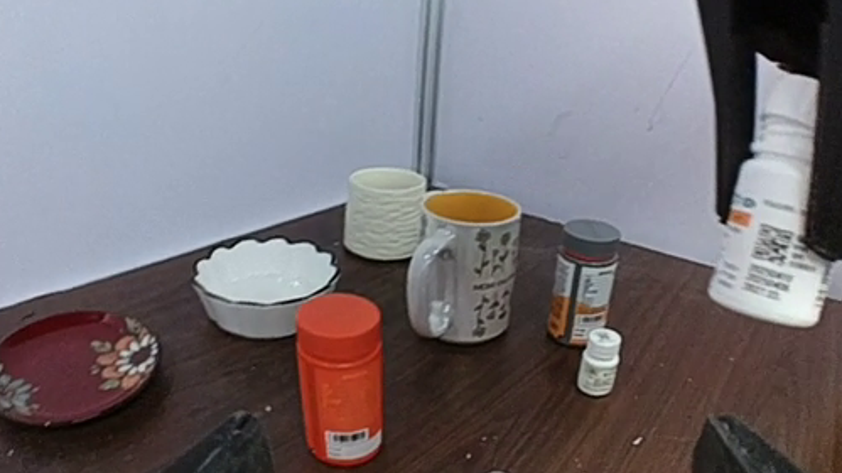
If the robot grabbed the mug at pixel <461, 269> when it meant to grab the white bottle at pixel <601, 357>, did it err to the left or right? left
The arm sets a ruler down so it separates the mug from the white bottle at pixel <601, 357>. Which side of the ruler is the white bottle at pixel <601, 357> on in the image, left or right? right
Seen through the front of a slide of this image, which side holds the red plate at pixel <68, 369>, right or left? left
